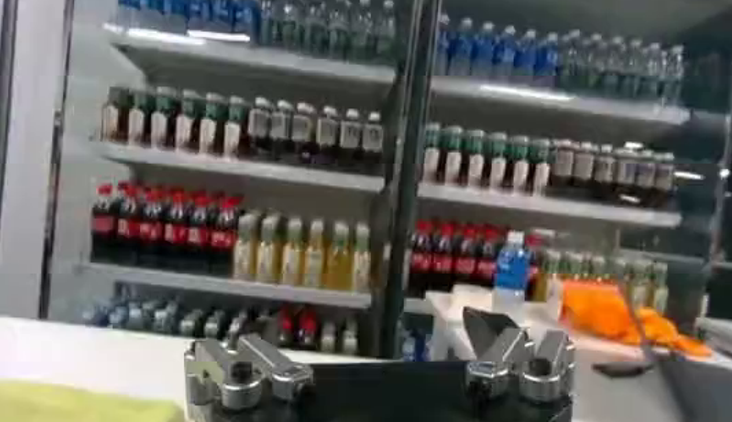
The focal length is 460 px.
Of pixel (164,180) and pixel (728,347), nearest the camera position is pixel (728,347).
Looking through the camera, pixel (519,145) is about 1.48m away.
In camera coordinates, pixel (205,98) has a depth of 1.43m.
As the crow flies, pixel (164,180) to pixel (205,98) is 0.42m.
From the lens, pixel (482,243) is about 1.47m away.
